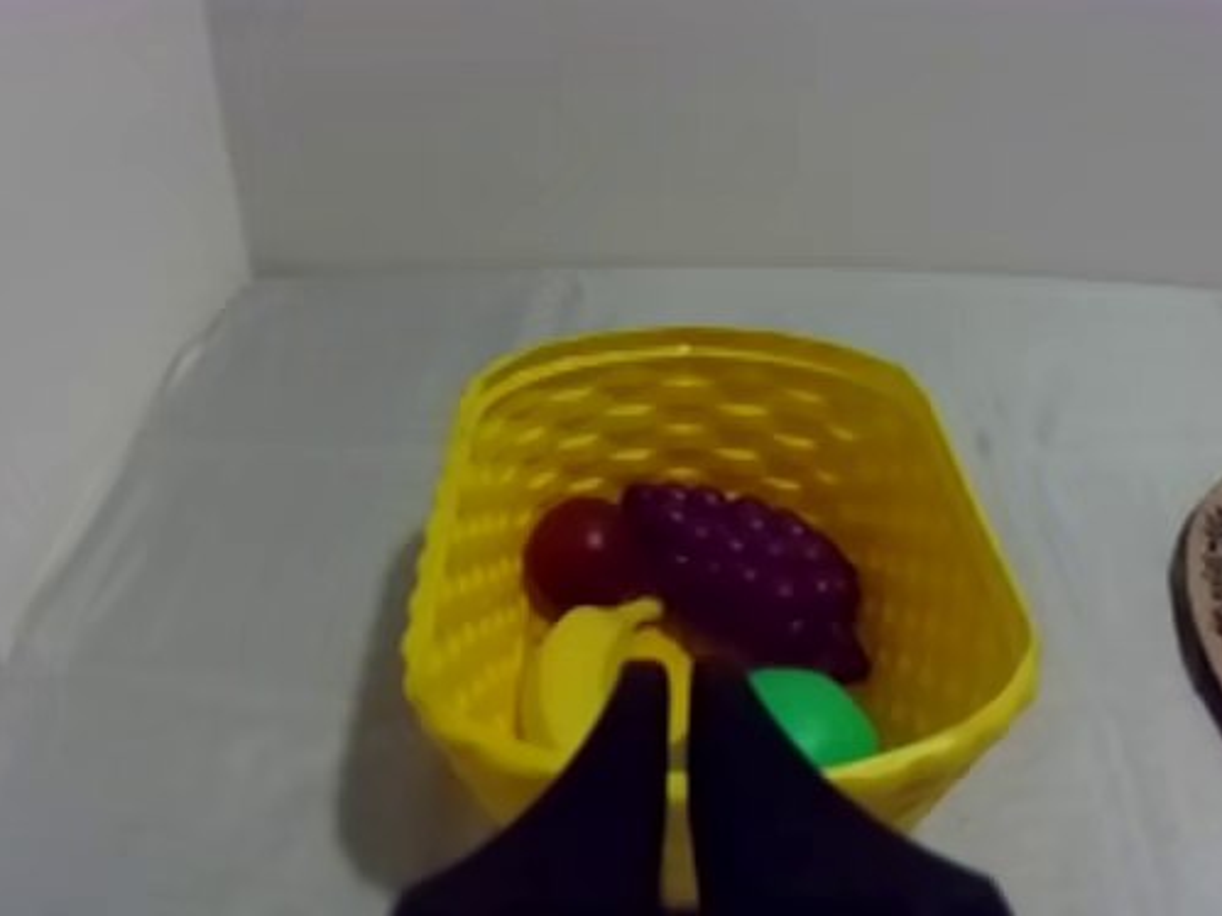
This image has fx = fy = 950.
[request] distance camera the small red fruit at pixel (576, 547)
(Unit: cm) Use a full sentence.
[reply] Seen from the camera, the small red fruit at pixel (576, 547) lies at a depth of 39.2 cm.
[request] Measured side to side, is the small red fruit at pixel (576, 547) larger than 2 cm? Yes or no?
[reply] yes
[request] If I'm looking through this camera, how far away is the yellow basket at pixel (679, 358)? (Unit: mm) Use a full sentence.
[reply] The yellow basket at pixel (679, 358) sits 405 mm from the camera.
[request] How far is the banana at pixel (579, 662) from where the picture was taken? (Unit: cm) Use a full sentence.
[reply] The distance from the camera to the banana at pixel (579, 662) is 35.3 cm.
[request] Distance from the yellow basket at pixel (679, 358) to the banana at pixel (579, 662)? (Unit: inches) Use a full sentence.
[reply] distance from the banana at pixel (579, 662) to the yellow basket at pixel (679, 358) is roughly 5.4 in
